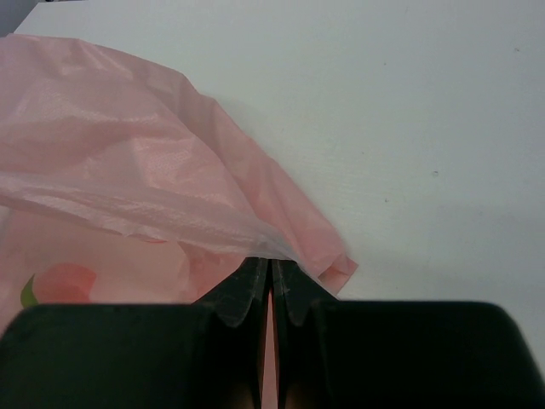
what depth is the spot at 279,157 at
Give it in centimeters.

27.1 centimeters

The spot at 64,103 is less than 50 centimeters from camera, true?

yes

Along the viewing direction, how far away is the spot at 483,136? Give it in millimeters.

234 millimeters

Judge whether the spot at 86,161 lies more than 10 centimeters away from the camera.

yes

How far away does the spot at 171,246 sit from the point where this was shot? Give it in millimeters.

242 millimeters

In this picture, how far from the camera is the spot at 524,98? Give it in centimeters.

23.9 centimeters

